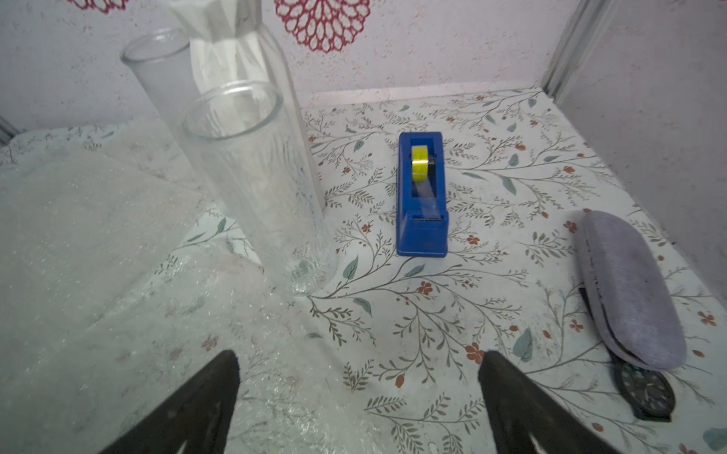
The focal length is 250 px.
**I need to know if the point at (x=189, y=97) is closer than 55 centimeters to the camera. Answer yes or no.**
Yes

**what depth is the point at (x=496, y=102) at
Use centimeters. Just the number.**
49

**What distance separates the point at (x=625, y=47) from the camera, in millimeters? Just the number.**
404

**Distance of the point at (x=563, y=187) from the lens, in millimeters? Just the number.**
362

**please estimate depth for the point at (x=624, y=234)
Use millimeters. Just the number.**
274

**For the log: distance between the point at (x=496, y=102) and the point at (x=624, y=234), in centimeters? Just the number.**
32

